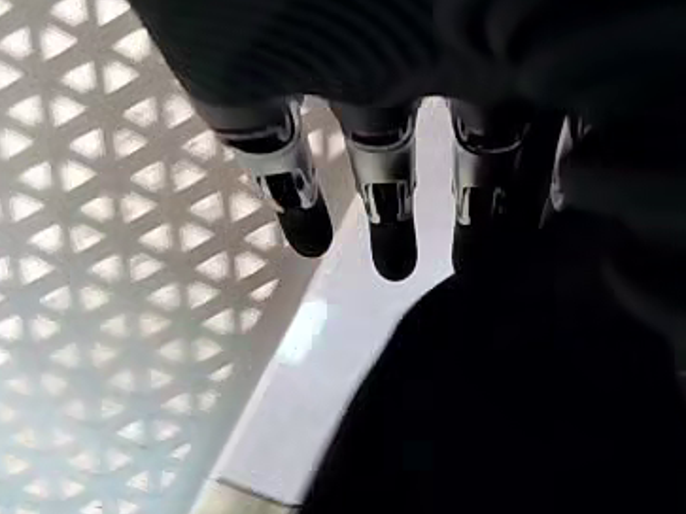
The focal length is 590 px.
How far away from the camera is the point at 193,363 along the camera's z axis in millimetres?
205

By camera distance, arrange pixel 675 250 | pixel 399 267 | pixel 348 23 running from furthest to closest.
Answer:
pixel 399 267 → pixel 348 23 → pixel 675 250

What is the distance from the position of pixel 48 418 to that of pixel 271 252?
0.303 ft

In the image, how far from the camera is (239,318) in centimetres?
20.2

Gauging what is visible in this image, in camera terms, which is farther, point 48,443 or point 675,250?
point 48,443

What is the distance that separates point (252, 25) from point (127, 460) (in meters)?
0.173

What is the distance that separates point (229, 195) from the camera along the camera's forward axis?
7.70 inches

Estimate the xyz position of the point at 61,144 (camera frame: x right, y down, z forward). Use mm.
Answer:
(-78, -30, 193)

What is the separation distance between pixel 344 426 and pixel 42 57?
0.130 meters

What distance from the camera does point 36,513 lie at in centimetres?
21.6

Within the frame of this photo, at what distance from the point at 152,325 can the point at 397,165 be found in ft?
0.326

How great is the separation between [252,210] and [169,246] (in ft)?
0.092

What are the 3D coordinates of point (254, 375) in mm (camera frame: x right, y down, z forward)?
(-30, 40, 205)

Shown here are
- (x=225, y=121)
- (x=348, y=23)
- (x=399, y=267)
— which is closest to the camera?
(x=348, y=23)

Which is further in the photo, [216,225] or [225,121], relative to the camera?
[216,225]

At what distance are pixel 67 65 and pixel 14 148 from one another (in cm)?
2.8

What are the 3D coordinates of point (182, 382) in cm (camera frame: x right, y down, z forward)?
(-5.3, 4.3, 20.7)

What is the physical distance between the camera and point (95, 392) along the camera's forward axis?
0.681 ft

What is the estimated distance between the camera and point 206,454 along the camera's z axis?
212 millimetres

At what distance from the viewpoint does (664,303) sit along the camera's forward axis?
61 mm

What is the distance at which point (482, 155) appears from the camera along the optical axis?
13.5cm

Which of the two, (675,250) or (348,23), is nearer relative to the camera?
(675,250)

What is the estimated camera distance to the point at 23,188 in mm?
194
